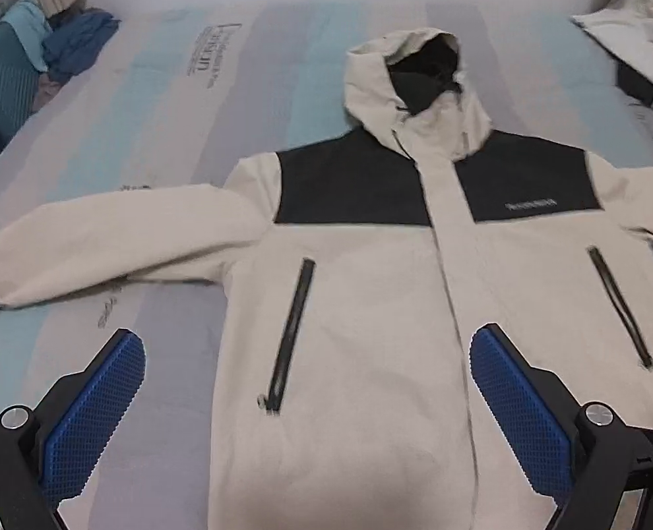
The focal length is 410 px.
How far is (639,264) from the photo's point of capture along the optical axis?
43.2 centimetres

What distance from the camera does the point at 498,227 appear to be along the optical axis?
504 millimetres

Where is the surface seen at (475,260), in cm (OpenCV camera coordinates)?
(18.3, -0.3, 47.5)

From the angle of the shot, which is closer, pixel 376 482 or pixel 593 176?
pixel 376 482

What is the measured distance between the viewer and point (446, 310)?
438 millimetres

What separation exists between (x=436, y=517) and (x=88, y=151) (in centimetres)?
82.3

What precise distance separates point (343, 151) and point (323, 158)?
3.3 cm

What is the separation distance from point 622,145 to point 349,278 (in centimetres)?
62.3

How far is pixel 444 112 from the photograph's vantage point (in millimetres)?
580

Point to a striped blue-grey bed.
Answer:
[152, 133]

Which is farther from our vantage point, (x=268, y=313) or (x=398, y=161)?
(x=398, y=161)

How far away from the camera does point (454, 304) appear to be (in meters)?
0.44

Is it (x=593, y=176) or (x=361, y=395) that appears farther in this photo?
(x=593, y=176)

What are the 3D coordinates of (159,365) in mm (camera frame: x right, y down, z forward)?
(-188, 119, 426)

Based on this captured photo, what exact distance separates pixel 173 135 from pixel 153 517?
63.2 centimetres

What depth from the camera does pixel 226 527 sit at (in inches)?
12.26

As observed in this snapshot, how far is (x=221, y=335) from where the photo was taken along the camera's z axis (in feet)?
1.39

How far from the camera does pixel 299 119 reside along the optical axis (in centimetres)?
69.3
